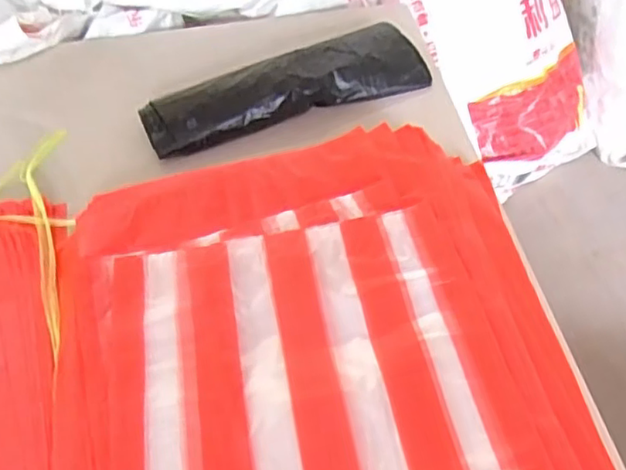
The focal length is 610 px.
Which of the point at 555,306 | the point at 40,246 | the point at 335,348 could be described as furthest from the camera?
the point at 555,306

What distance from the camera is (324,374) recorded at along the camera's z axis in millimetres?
486

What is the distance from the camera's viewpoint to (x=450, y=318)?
19.94 inches

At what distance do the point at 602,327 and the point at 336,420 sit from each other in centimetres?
72.2

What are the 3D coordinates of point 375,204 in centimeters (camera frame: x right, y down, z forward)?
(6.0, -2.9, 58.6)

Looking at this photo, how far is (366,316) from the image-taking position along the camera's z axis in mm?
513

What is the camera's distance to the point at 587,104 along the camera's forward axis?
122.9cm

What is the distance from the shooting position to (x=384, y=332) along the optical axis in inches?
19.83

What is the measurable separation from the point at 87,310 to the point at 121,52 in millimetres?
480

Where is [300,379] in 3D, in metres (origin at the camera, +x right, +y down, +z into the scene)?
(-0.010, 0.115, 0.485)

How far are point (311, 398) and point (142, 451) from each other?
13.1cm

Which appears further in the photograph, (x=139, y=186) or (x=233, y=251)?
(x=139, y=186)

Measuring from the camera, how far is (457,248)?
55.6 centimetres

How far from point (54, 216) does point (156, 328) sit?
21.4 centimetres

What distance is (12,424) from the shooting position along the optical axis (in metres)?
0.490

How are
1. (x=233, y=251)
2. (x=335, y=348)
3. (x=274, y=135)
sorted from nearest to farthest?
1. (x=335, y=348)
2. (x=233, y=251)
3. (x=274, y=135)

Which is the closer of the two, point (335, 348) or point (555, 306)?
point (335, 348)

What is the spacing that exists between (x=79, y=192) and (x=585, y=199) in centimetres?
96.1

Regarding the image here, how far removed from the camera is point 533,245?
1.156 metres

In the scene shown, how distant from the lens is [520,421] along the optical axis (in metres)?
0.451

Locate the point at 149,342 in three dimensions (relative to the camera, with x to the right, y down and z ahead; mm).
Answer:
(-136, 90, 506)

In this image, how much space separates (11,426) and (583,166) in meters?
1.138

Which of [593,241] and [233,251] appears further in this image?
[593,241]
